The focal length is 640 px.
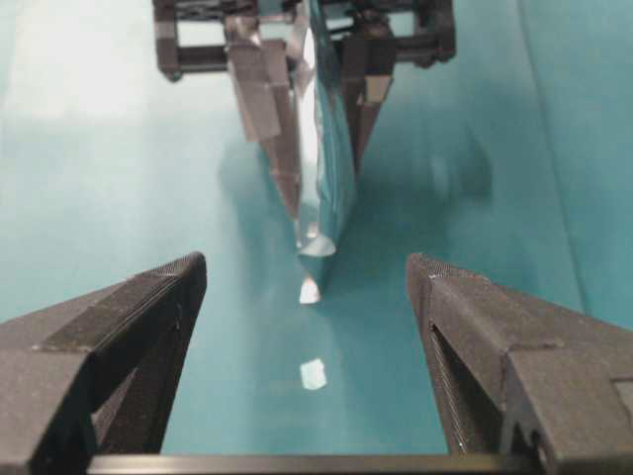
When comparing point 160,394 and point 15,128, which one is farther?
point 15,128

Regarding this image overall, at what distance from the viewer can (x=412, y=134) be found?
0.403 meters

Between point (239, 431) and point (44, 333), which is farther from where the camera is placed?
point (239, 431)

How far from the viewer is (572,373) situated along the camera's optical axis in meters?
0.082

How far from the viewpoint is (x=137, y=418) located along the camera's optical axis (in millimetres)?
119

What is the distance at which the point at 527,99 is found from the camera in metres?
0.415

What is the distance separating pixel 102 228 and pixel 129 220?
0.052 ft

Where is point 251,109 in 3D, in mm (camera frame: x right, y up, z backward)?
(-30, 68, -318)

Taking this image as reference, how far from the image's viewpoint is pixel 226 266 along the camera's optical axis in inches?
14.53

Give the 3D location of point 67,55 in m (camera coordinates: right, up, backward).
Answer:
(-0.157, 0.123, -0.412)

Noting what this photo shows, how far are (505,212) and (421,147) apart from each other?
0.212ft

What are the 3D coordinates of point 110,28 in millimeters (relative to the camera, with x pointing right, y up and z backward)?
(-132, 143, -420)

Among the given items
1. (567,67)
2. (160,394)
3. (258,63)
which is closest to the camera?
(160,394)

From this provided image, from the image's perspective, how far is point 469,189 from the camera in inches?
15.42

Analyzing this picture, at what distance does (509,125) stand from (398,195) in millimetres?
89

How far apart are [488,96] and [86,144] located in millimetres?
254

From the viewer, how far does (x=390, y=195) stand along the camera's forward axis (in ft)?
1.275

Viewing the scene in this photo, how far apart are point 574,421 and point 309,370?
0.933 feet

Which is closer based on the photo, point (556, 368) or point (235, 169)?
point (556, 368)

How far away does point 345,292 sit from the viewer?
0.368 metres

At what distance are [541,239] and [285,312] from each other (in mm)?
158

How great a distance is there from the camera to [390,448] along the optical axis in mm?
339

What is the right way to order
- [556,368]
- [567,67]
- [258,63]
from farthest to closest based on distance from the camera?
1. [567,67]
2. [258,63]
3. [556,368]
